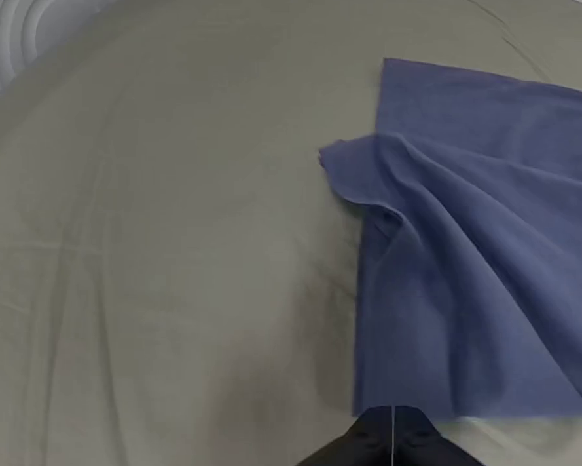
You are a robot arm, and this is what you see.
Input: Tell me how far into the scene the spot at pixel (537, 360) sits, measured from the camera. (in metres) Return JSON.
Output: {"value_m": 0.122}
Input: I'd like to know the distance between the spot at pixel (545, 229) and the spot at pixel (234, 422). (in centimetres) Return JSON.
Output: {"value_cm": 18.9}
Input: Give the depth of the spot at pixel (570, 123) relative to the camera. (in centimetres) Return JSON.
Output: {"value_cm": 24.5}
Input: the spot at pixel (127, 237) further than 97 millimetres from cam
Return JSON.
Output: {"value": true}
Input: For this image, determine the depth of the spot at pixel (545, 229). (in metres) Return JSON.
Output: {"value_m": 0.172}
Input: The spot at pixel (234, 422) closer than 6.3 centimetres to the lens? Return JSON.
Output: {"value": false}
